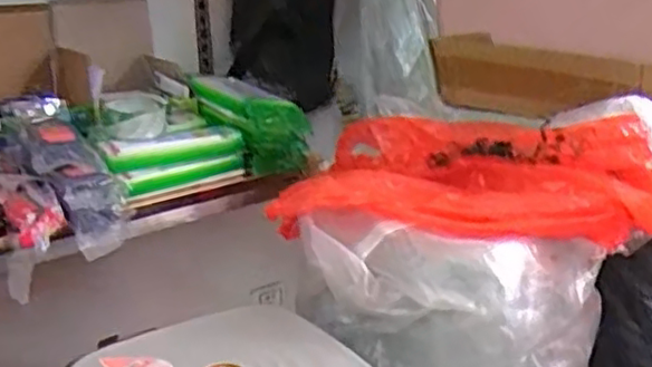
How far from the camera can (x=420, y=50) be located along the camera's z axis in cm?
110.8

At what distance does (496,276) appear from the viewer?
0.743 metres

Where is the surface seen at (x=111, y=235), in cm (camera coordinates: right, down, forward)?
(-24.9, 6.2, 85.1)

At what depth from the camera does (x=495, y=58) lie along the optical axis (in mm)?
1077

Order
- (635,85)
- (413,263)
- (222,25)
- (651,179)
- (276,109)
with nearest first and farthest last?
(413,263), (651,179), (635,85), (276,109), (222,25)

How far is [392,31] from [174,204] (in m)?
0.466

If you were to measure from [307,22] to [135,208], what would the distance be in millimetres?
546

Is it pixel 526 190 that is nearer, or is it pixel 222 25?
pixel 526 190

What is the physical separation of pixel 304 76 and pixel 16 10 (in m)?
0.548

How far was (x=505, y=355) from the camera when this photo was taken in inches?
29.13

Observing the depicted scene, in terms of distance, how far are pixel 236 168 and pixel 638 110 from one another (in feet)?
1.719

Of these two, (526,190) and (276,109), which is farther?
(276,109)

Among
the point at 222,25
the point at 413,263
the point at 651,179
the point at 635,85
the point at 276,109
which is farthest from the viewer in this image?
the point at 222,25

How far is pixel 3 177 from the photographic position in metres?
0.848

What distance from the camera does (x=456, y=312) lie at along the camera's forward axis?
752 mm

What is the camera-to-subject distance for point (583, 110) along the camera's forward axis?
2.990 ft

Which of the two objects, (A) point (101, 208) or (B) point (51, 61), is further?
(B) point (51, 61)

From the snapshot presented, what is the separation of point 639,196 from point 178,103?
2.155 ft

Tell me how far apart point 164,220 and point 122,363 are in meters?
0.278

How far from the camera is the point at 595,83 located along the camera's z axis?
3.245 ft

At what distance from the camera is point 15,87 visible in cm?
109.8

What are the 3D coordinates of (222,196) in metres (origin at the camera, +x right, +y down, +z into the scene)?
(-0.142, 0.020, 1.009)

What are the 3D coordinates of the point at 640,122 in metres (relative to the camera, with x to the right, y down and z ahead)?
(0.371, -0.072, 0.856)
